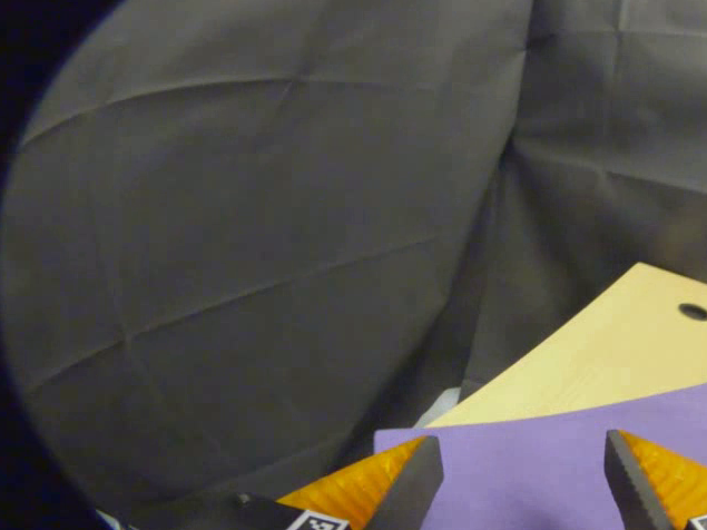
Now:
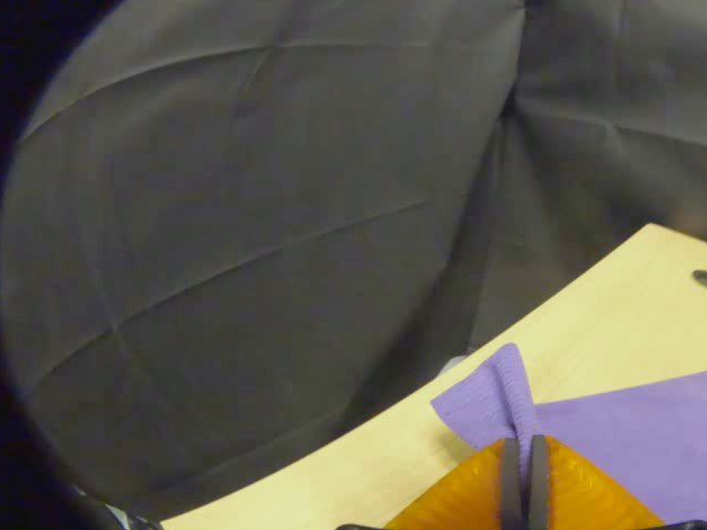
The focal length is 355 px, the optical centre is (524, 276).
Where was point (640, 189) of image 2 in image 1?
[629, 231]
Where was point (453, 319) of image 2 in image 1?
[449, 353]
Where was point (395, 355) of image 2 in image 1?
[395, 385]
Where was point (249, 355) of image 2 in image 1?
[258, 379]
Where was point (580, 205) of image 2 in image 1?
[573, 245]
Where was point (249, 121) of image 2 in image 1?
[271, 153]
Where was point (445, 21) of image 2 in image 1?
[453, 66]
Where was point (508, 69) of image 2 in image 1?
[507, 114]
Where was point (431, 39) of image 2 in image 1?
[439, 83]
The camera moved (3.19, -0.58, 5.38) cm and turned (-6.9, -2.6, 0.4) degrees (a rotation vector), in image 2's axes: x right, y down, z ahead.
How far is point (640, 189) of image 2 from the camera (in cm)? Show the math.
Same point in image 1: (629, 231)
Lens distortion: too large to triangulate
Depth: about 70.6 cm
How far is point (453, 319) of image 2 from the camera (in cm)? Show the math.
Same point in image 1: (449, 353)
Lens distortion: too large to triangulate
Depth: about 100.6 cm
